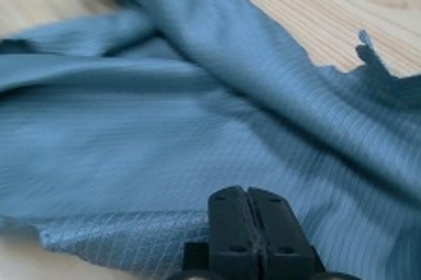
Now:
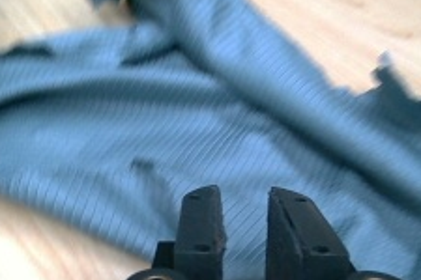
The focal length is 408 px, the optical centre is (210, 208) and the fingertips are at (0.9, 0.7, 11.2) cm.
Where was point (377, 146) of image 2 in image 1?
[354, 129]
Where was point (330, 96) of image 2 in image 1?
[309, 77]
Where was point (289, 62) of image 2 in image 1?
[267, 44]
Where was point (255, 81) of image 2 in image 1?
[234, 65]
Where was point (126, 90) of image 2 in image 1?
[108, 80]
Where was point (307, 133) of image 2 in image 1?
[286, 117]
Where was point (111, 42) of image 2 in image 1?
[92, 31]
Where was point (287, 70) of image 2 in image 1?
[265, 52]
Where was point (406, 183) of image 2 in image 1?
[384, 166]
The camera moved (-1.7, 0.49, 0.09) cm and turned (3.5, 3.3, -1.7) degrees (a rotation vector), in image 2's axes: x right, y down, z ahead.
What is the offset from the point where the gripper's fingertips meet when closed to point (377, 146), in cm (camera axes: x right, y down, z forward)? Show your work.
In image 1: (354, 129)
Lens distortion: small
Corrected for the turn = (354, 129) rotated by (-3.5, -3.3, 1.7) degrees = (329, 160)
Shift in x = 329 - 377 = -48 px
Pixels from centre = 329 - 210 = 119 px
Depth = (focal length · move right - pixels from centre · move ahead) / shift = (408 · (-1.7) - 119 · 0.09) / (-48) = (-693.6 - 10.71) / (-48) = -704.31 / (-48) = 14.7 cm
Right of the camera = (x - centre x) · depth / focal length = (377 - 210) · 14.7 / 408 = 6.0 cm
Down from the camera = (y - centre y) · depth / focal length = (146 - 208) · 14.7 / 408 = -2.2 cm
Offset = (right, down, depth) - fingertips = (6.0, -2.2, 14.7) - (0.9, 0.7, 11.2) = (5.1, -2.9, 3.5) cm
Between the fingers? no
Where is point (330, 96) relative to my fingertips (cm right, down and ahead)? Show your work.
In image 1: (309, 77)
Lens distortion: small
Corrected for the turn = (309, 77) rotated by (-3.5, -3.3, 1.7) degrees = (286, 108)
Shift in x = 286 - 330 = -44 px
Pixels from centre = 286 - 210 = 76 px
Depth = (focal length · move right - pixels from centre · move ahead) / shift = (408 · (-1.7) - 76 · 0.09) / (-44) = (-693.6 - 6.84) / (-44) = -700.44 / (-44) = 15.9 cm
Right of the camera = (x - centre x) · depth / focal length = (330 - 210) · 15.9 / 408 = 4.7 cm
Down from the camera = (y - centre y) · depth / focal length = (96 - 208) · 15.9 / 408 = -4.4 cm
Offset = (right, down, depth) - fingertips = (4.7, -4.4, 15.9) - (0.9, 0.7, 11.2) = (3.8, -5.1, 4.7) cm
Between the fingers? no
